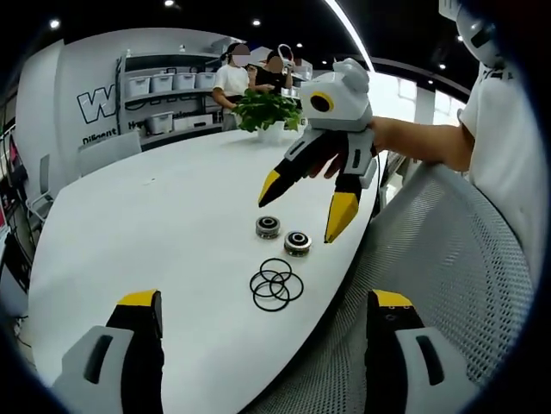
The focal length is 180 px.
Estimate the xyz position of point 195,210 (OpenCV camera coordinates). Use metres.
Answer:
(-0.161, -0.001, 0.362)

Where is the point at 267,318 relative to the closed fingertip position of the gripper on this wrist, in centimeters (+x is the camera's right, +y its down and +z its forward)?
(-0.9, 6.4, 6.6)

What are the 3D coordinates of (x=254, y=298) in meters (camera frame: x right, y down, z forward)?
(-0.022, 0.108, 0.203)

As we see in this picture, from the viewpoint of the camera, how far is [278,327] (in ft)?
0.566

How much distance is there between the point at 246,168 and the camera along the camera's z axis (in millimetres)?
584

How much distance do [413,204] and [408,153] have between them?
0.089m

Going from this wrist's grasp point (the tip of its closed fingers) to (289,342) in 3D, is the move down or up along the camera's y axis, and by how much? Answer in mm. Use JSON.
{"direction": "down", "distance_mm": 82}

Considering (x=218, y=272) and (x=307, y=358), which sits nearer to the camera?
(x=307, y=358)

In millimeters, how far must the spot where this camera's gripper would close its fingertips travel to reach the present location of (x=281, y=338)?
91

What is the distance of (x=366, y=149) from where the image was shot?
0.533 ft

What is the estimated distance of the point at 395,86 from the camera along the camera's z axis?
3472 millimetres

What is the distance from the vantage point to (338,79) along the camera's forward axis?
14.0 centimetres

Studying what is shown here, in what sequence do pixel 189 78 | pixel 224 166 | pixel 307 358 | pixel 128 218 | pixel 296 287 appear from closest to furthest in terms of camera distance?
pixel 307 358 → pixel 296 287 → pixel 128 218 → pixel 224 166 → pixel 189 78

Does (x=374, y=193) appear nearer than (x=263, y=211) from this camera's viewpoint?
No

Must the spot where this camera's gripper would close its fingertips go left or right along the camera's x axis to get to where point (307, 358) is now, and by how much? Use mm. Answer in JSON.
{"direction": "right", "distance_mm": 35}

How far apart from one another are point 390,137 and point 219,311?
33.1 centimetres

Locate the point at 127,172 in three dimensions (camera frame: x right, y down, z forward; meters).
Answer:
(-0.601, -0.156, 0.572)

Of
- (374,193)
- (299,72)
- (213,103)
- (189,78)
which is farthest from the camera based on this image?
(299,72)

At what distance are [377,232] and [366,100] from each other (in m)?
0.240

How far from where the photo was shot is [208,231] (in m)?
0.307

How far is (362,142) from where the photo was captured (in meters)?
0.169

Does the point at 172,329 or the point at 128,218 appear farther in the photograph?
the point at 128,218

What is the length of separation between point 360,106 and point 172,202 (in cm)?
41.0

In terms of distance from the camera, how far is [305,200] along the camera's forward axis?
16.47 inches

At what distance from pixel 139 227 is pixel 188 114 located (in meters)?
2.902

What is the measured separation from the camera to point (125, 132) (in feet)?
5.731

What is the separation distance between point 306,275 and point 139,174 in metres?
0.668
